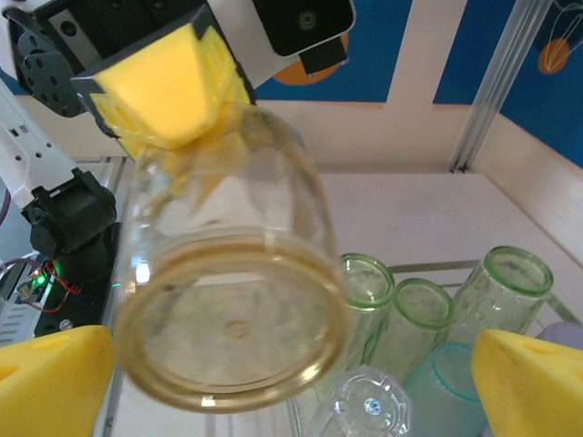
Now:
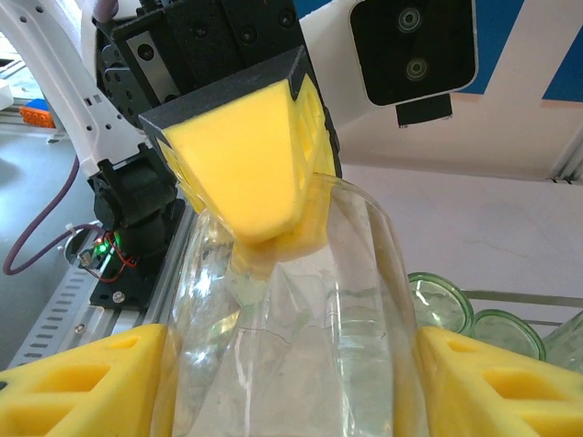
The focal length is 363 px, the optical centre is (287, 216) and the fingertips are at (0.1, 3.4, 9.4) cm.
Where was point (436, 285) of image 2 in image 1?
[363, 263]
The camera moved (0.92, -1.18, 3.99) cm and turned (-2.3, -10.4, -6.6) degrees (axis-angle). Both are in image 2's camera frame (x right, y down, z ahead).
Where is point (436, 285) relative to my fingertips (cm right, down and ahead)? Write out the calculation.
Same point in image 1: (363, 263)
Lens distortion: small
With the camera's turn undone = (363, 263) rotated by (2.3, 10.4, 6.6) degrees = (429, 263)
Parallax in y = 263 - 285 = -22 px
Pixels from centre = 263 - 216 = 47 px
Depth = (focal length × move down - pixels from centre × move ahead) / parallax = (363 × (-1.18) - 47 × 3.99) / (-22) = (-428.34 - 187.53) / (-22) = -615.87 / (-22) = 28.0 cm
Right of the camera = (x - centre x) × depth / focal length = (436 - 287) × 28.0 / 363 = 11.5 cm
Down from the camera = (y - centre y) × depth / focal length = (285 - 216) × 28.0 / 363 = 5.3 cm
From the fingertips = (right, down, depth) - fingertips = (11.5, 5.3, 28.0) - (0.1, 3.4, 9.4) = (11.4, 1.9, 18.6) cm
Would the fingertips close on that exact spot? no
